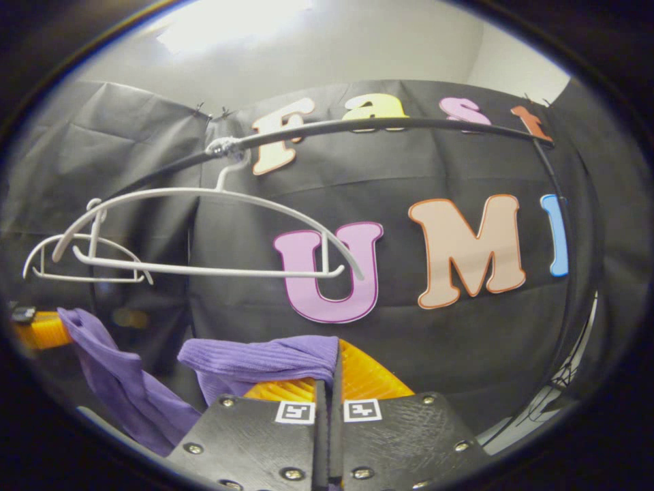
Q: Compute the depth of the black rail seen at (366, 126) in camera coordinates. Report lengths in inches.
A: 8.9 inches.
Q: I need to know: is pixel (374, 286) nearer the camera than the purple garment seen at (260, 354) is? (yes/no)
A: No.
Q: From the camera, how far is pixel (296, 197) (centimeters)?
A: 62.1 centimeters.
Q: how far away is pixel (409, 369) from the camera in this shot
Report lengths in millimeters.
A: 471 millimeters.
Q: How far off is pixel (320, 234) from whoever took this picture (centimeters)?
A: 58.0 centimeters.
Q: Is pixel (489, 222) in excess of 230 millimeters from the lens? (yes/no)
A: Yes.
